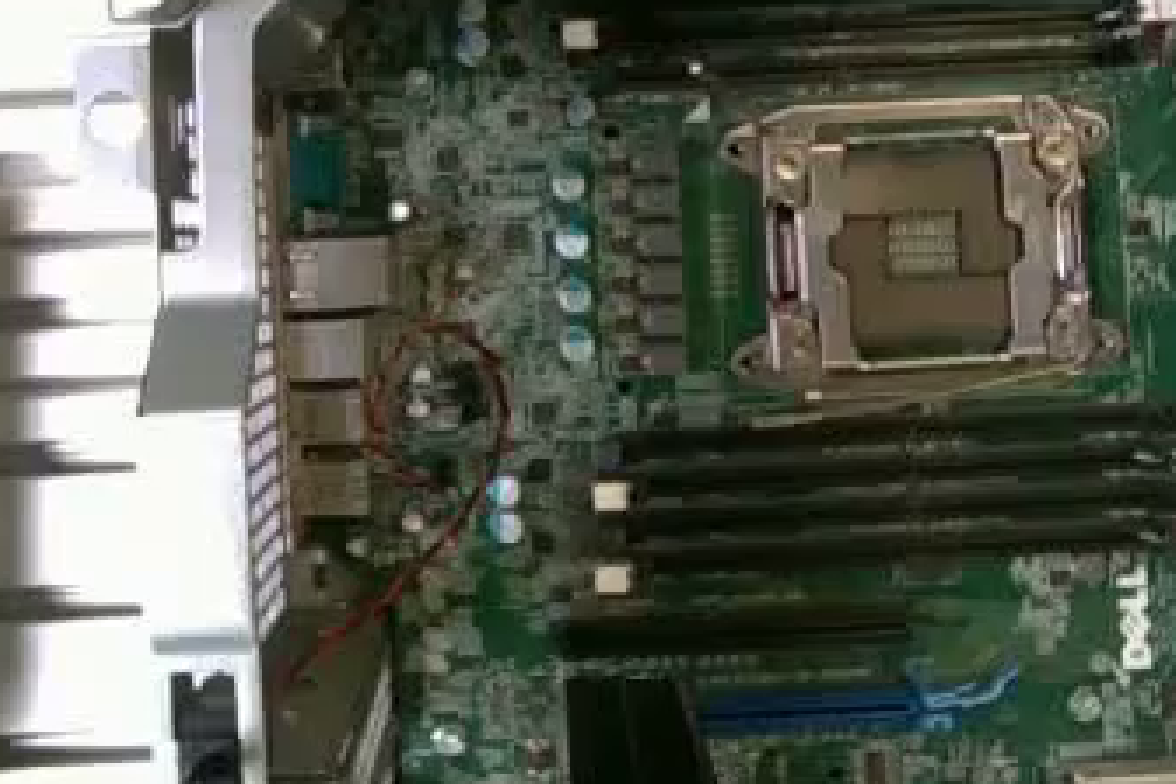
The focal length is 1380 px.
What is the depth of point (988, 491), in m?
0.35
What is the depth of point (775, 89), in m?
0.36
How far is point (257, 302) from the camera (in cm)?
22.5
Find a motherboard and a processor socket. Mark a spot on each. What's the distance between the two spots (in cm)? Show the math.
Motherboard: pixel (859, 355), depth ≈ 35.5 cm
Processor socket: pixel (922, 222), depth ≈ 35.9 cm
Difference across the image ≈ 3.8 cm
Depth difference = 35.9 - 35.5 = 0.4 cm
Total distance = sqrt(difference across the image^2 + depth difference^2) = sqrt(3.8^2 + 0.4^2) = 3.8 cm
